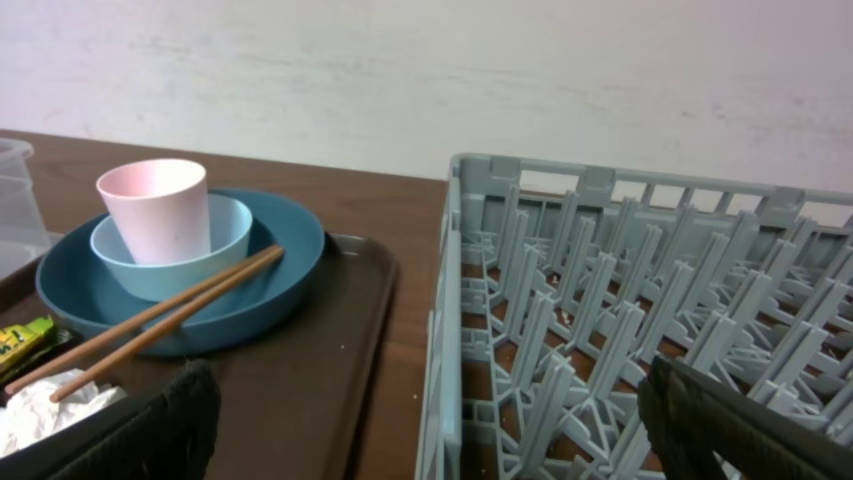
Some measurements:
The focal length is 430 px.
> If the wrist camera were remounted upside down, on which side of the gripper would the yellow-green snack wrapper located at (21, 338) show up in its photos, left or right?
right
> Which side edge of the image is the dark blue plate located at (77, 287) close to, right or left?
left
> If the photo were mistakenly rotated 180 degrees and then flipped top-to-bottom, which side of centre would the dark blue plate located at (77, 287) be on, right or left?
right
